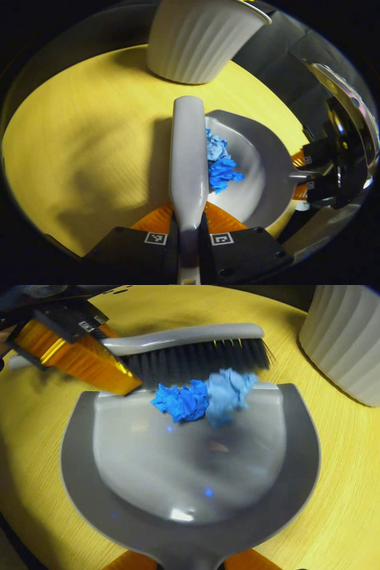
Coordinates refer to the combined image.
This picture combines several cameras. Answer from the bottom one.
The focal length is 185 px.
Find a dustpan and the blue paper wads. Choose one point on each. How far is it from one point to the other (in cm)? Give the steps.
Dustpan: pixel (187, 473), depth ≈ 16.7 cm
Blue paper wads: pixel (201, 399), depth ≈ 16.6 cm
Gap in the image plane ≈ 7.9 cm
Depth gap = 16.7 − 16.6 = 0.1 cm
Straight-line distance = √(gap in the image plane² + depth gap²) = √(7.9² + 0.1²) = 7.9 cm
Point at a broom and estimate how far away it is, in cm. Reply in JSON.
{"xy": [192, 348], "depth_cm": 15.0}
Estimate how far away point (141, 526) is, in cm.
13.7
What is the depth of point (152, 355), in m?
0.15
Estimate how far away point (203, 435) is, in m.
0.17
